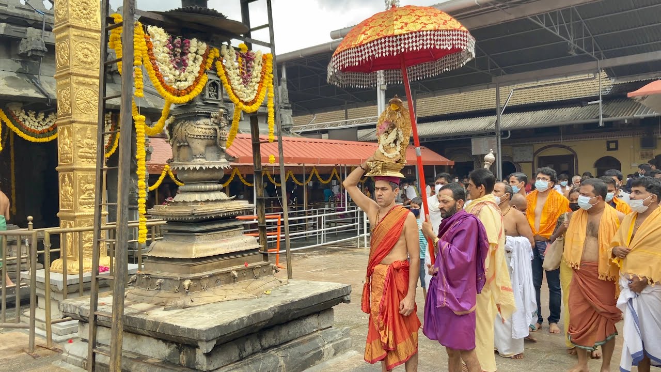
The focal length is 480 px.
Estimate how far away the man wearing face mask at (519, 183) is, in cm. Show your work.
Edges: (518, 172), (518, 193)
Real size: about 28.0 cm
Size in the image = 193 - 172 = 21 px
Depth = focal length * real size / size in the image = 480 * 28.0 / 21 = 640.0 cm
